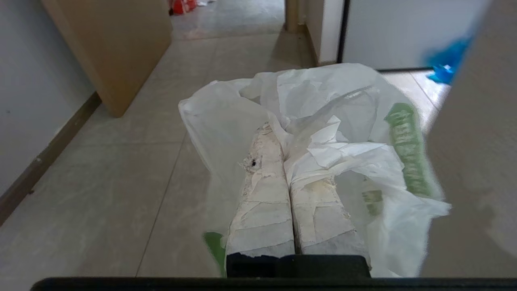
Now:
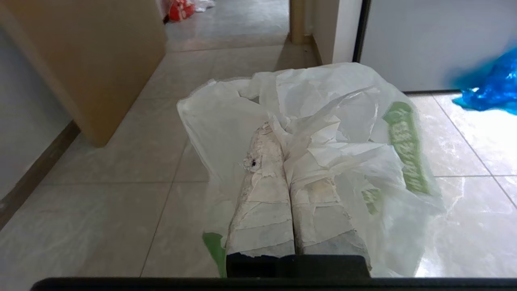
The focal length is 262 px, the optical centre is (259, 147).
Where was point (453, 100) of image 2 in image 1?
[427, 76]
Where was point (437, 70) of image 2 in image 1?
[412, 49]
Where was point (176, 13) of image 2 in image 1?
[180, 6]
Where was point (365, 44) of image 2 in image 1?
[349, 26]
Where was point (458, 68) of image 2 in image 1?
[431, 48]
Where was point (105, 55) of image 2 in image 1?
[121, 37]
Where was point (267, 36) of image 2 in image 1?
[265, 26]
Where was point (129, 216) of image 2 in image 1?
[147, 167]
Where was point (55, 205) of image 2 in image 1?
[83, 162]
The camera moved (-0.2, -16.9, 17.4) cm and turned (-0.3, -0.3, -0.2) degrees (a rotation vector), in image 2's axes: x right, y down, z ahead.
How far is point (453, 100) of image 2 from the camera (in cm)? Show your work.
In image 1: (427, 76)
Lens distortion: small
With the camera's turn undone = (427, 76) rotated by (0.3, 0.3, 0.2) degrees = (429, 75)
Disparity in y = 75 - 100 = -25 px
Pixels from centre = 75 - 147 = -72 px
Depth = (focal length · move down - pixels from centre · move ahead) / disparity = (262 · (-16.9) - (-72) · 17.4) / (-25) = (-4427.8 - (-1252.8)) / (-25) = -3175 / (-25) = 127.0 cm
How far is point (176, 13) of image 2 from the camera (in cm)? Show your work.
In image 1: (180, 6)
Lens distortion: small
With the camera's turn undone = (180, 6) rotated by (0.3, 0.3, 0.2) degrees = (182, 4)
Disparity in y = 4 - 13 = -9 px, too small to triangulate
Depth ≈ 239.8 cm
